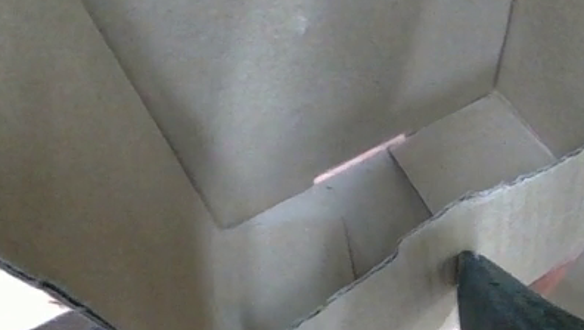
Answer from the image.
checking depth order, the surface at (40,327) or the surface at (363,149) nearer the camera? the surface at (40,327)
From the camera, how far is the surface at (421,153)? No need to be exact. Spell it out. seventeen centimetres
At what distance from the camera does the surface at (325,72) appear? No need to be exact. Spell it out. fourteen centimetres
At what distance from the camera does the surface at (291,49) appear? No need to be exact. Spell it out. thirteen centimetres
Say the depth of the surface at (539,237). No need to be exact. Spell it out. fifteen centimetres
please estimate depth for the surface at (490,39)
No need to be exact. Spell it out. sixteen centimetres
Say how far the surface at (325,72) is from the surface at (490,39). No need to be exact. Spell it out. five centimetres
